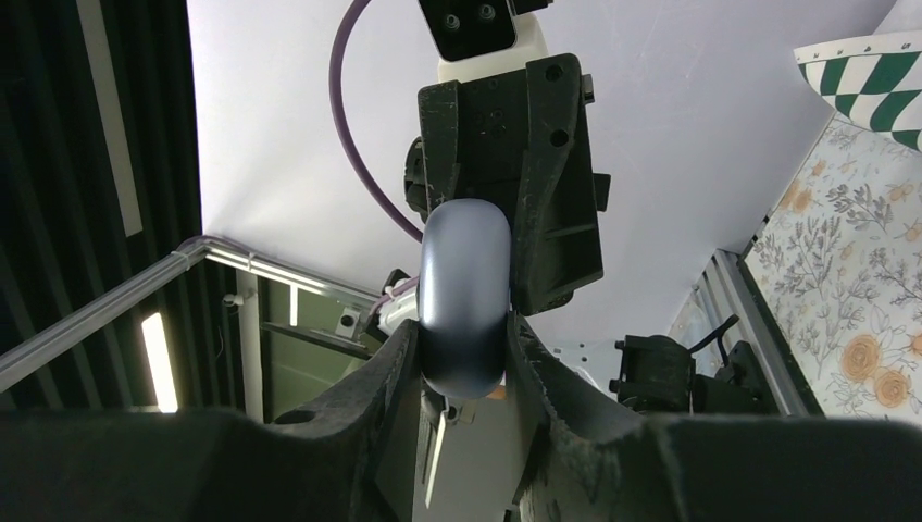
<question>What's the camera depth reading for the charging case at pixel (464, 294)? Give it in inches. Format: JSON</question>
<answer>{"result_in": 5.3}</answer>
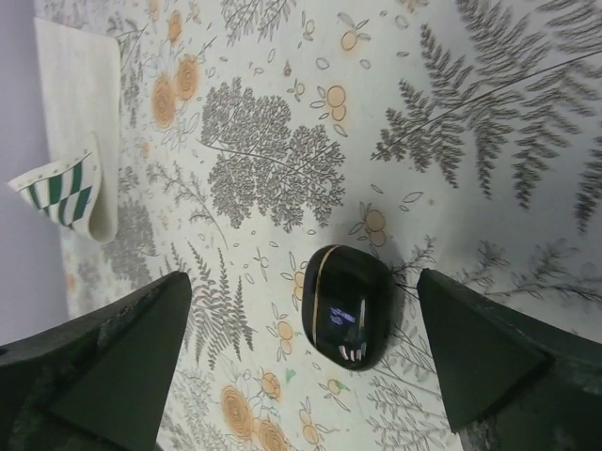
<question>What's the camera depth reading for the charging case at pixel (347, 306)? Give it in inches. Format: JSON</question>
<answer>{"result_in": 6.6}</answer>
